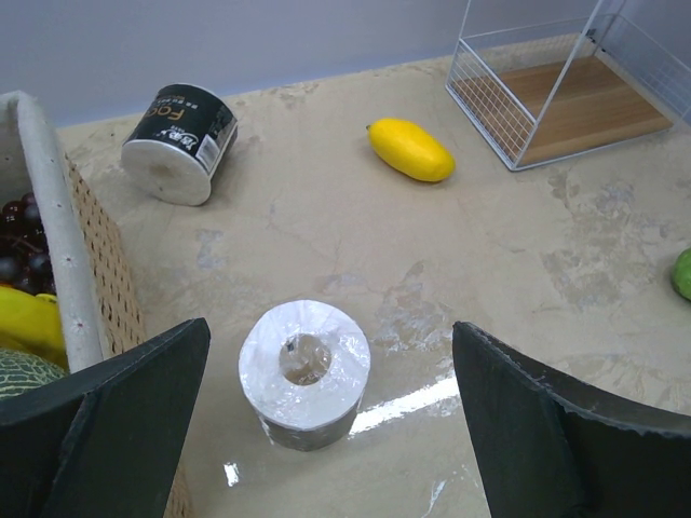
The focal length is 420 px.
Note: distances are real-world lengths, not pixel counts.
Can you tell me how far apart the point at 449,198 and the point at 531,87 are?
0.279 metres

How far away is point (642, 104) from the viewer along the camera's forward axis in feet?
2.171

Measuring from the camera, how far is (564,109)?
64.2 cm

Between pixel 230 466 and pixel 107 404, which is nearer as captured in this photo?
pixel 107 404

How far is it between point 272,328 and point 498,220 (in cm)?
33.7

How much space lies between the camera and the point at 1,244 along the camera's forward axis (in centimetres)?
36.1

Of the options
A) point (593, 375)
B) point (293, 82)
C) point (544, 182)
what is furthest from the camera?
point (293, 82)

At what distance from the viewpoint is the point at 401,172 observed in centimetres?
56.4

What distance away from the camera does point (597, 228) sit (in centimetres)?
53.6

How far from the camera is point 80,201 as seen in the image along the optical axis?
0.368m

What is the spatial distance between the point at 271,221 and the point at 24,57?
360 mm

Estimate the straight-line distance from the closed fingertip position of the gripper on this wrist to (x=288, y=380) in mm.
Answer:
172

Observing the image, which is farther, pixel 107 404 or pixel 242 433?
pixel 242 433

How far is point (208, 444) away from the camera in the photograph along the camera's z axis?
0.373 m

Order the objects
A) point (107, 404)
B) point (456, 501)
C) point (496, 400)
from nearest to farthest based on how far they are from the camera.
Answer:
point (107, 404) → point (496, 400) → point (456, 501)

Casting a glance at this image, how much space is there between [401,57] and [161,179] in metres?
0.446

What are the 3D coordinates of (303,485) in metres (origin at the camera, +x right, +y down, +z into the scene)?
(-0.042, 0.192, 0.361)

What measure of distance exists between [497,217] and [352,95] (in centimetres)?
29.3

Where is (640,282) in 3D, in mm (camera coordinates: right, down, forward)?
(343, 24, 496)

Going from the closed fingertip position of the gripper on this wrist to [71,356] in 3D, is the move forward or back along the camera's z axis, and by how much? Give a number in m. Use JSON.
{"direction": "forward", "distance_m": 0.081}

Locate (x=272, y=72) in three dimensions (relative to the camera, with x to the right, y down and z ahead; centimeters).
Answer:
(-12.1, -28.8, 63.6)

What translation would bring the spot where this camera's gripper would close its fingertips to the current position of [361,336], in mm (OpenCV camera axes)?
(15, 33, 180)

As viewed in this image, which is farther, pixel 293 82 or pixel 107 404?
pixel 293 82

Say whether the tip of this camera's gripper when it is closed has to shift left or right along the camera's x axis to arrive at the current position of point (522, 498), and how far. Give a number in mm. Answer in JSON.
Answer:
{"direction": "right", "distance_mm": 46}

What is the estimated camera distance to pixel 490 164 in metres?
0.584

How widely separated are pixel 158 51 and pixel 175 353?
0.570 meters

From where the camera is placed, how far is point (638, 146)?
626mm
